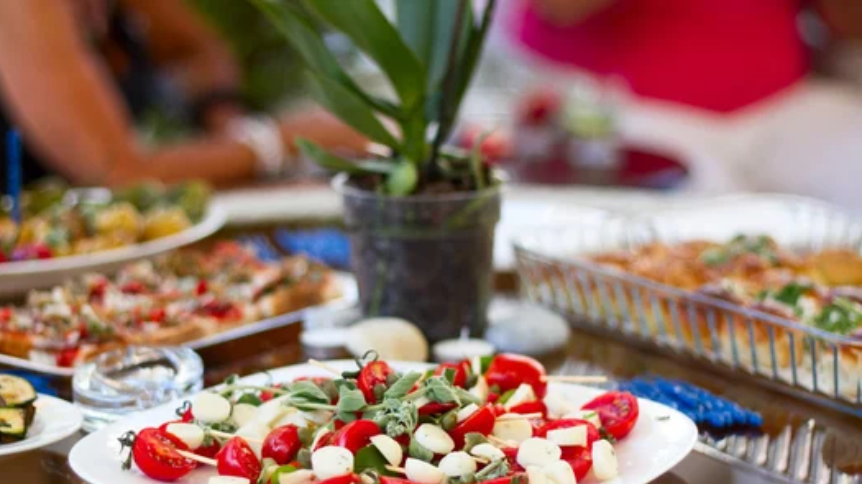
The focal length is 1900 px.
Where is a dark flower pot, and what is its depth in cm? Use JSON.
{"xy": [424, 256], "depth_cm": 126.8}
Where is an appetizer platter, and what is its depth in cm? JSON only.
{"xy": [389, 453], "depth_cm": 97.1}
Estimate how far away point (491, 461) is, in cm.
96.9
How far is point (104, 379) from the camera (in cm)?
113.3
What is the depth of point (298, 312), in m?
1.373
